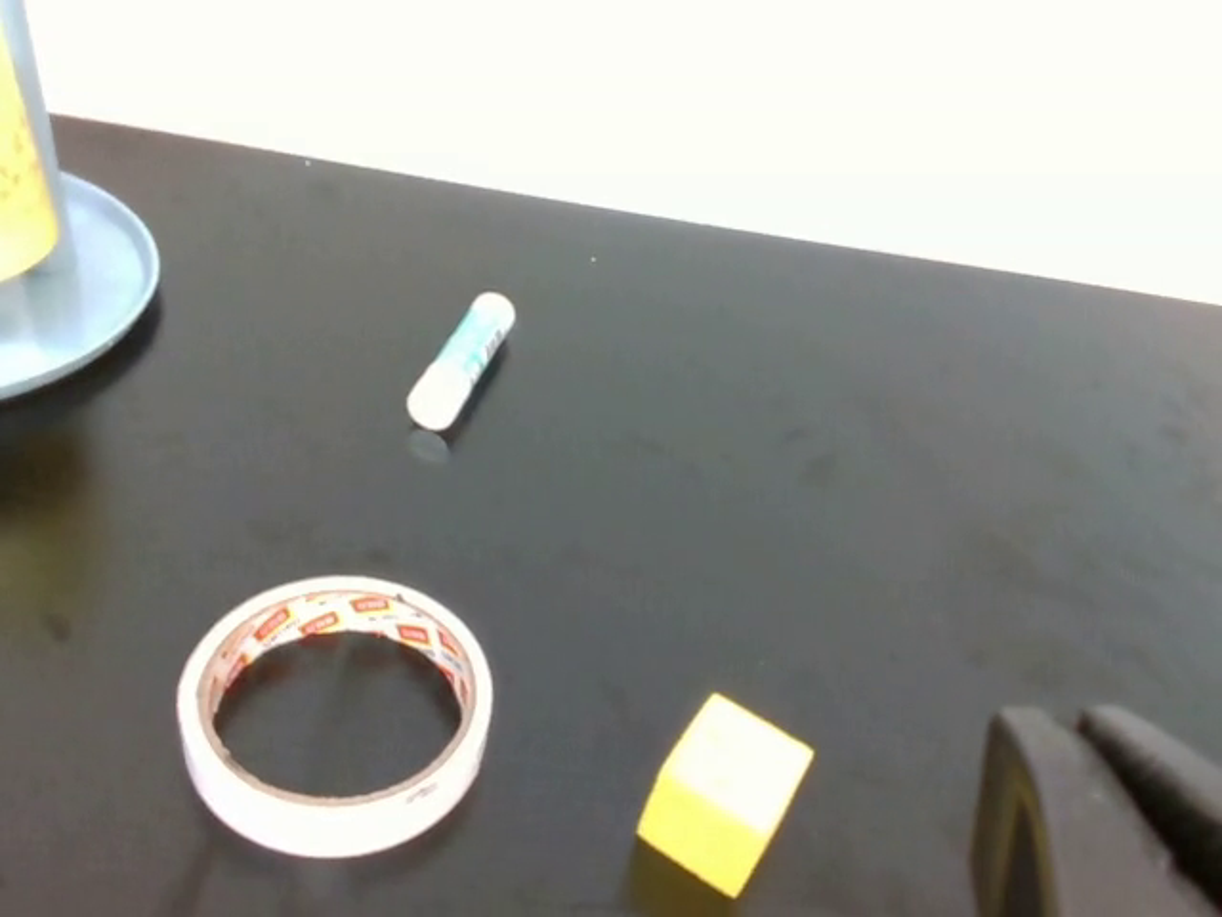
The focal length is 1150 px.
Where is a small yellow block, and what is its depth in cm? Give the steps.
Location: (726, 791)
Endpoints: (680, 865), (766, 720)
Apparent size = sqrt((766 - 680)**2 + (865 - 720)**2) = 169 px
Physical size ~ 5.1 cm
Depth = focal length * physical size / apparent size = 1150 * 5.1 / 169 = 34.7 cm
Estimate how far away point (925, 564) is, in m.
0.48
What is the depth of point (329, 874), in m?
0.34
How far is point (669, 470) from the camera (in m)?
0.50
